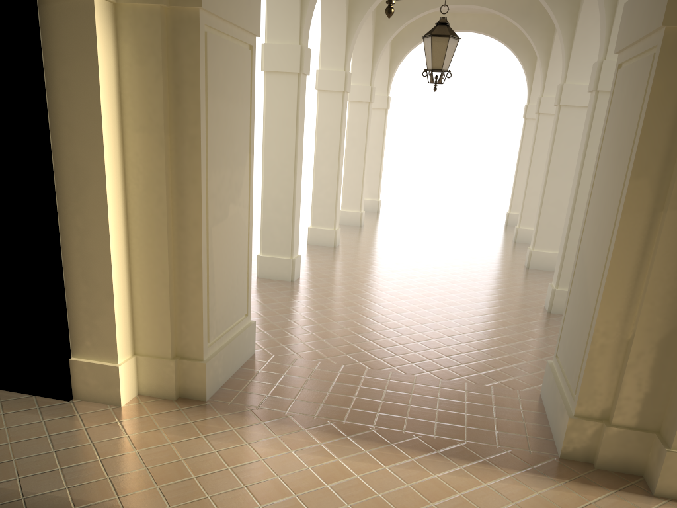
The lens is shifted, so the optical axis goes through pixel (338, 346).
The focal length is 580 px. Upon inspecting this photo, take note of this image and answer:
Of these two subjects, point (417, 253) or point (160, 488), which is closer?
point (160, 488)

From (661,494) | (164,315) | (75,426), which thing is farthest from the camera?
(164,315)

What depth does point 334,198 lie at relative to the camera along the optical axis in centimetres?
1405

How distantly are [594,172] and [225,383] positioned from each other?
4.42m

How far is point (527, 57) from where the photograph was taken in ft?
62.2

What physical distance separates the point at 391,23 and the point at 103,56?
13.5 meters

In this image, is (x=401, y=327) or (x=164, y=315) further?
(x=401, y=327)

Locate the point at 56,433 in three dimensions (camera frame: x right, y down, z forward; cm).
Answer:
(-252, 78, 517)

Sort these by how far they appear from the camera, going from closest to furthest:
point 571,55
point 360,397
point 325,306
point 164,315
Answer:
point 164,315
point 360,397
point 325,306
point 571,55

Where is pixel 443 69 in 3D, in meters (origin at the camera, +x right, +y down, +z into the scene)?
(1.39, -3.65, 7.63)

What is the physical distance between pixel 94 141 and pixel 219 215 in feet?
4.30

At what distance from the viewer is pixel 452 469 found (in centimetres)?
507

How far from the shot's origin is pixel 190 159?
522 cm

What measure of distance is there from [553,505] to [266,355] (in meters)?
3.89

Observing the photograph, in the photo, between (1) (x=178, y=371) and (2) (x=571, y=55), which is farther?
(2) (x=571, y=55)

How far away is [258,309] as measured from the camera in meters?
9.10

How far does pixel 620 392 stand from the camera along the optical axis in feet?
16.5

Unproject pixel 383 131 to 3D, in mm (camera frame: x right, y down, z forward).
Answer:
(1611, -7649, 20598)

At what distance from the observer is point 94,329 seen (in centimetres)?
555

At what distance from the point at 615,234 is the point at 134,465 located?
438 cm

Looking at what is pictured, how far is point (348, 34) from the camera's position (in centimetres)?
1285

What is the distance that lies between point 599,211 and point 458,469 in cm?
272

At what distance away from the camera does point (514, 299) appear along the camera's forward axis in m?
10.8
